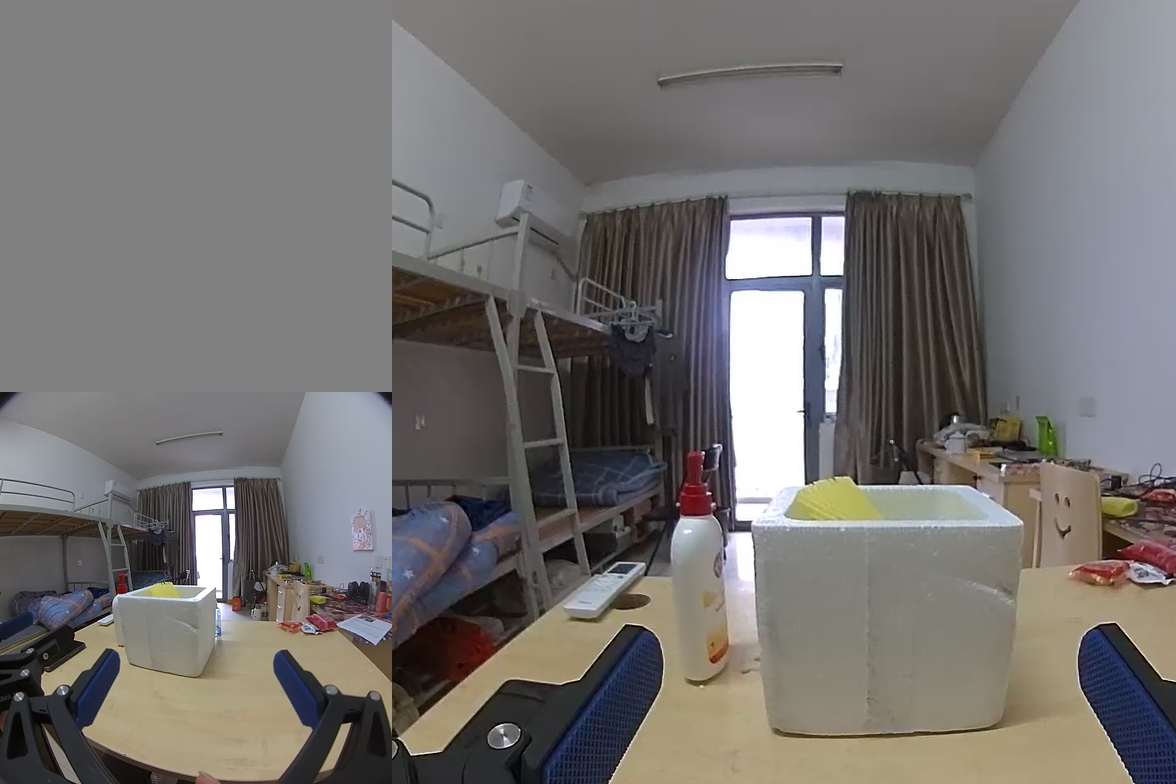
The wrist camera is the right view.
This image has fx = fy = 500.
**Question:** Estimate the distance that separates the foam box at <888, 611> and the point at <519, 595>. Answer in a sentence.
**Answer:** Measured in 3D, the distance from the foam box at <888, 611> to the point at <519, 595> is 2.37 m.

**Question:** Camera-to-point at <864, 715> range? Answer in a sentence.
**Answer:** From the look of it, the point at <864, 715> is 0.30 m from the camera.

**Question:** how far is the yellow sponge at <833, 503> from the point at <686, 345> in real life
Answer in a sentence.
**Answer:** Taking depth into account, the point at <686, 345> and the yellow sponge at <833, 503> are 3.66 m apart.

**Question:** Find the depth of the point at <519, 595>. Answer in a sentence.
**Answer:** The estimated depth of the point at <519, 595> from the camera is 2.06 m.

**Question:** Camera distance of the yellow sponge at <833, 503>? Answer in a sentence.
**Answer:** The distance between the lens and the yellow sponge at <833, 503> is 0.41 m.

